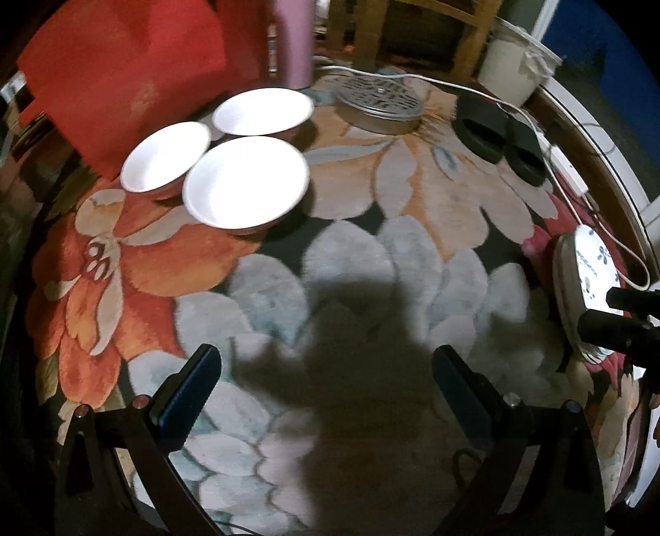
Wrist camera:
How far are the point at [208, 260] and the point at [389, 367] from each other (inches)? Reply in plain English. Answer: About 7.4 in, straight-line.
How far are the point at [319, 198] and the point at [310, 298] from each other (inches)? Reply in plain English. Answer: About 4.2 in, straight-line.
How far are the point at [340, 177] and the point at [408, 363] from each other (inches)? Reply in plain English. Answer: About 8.0 in, straight-line.
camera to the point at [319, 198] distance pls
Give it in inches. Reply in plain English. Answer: It's about 10.0 in away.
